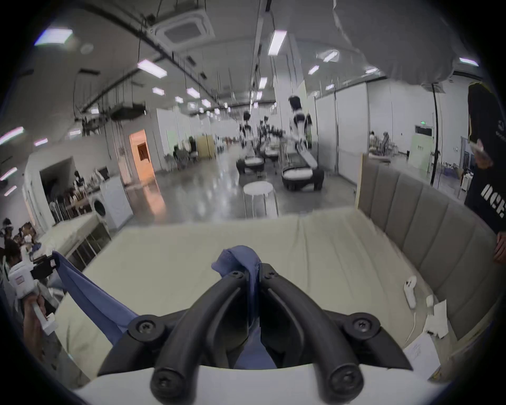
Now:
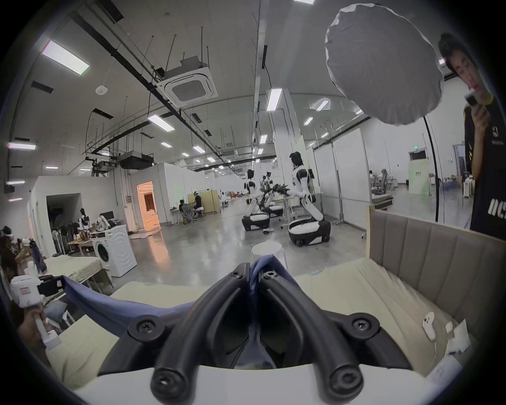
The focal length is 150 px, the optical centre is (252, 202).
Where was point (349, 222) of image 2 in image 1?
[343, 175]
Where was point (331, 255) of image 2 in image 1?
[322, 204]
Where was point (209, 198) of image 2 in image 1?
[204, 143]
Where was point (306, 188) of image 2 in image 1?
[302, 133]
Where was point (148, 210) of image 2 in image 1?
[142, 159]
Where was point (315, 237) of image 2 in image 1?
[307, 184]
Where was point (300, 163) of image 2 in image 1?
[299, 107]
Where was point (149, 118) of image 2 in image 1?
[140, 64]
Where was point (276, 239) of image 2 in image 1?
[269, 182]
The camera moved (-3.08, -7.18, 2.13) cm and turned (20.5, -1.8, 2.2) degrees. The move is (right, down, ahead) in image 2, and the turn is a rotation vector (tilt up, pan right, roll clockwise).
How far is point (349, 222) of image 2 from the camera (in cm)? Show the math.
Match in image 1: (343, 175)
Lens distortion: too large to triangulate
Depth by eye ~ 269.7 cm
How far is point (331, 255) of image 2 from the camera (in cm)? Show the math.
Match in image 1: (322, 204)
Lens distortion: too large to triangulate
Depth by eye ~ 182.7 cm
